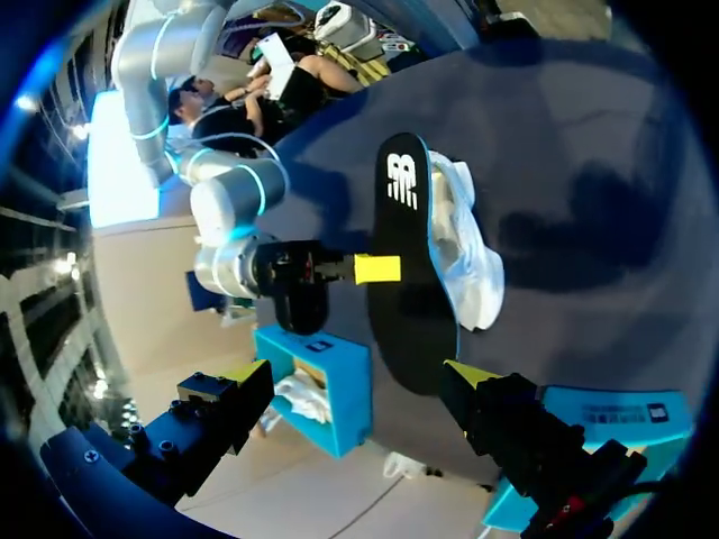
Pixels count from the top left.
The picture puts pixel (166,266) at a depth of 65 inches.
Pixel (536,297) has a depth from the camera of 12 inches.
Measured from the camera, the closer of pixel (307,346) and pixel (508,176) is pixel (508,176).
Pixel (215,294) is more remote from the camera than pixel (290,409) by 34 inches.
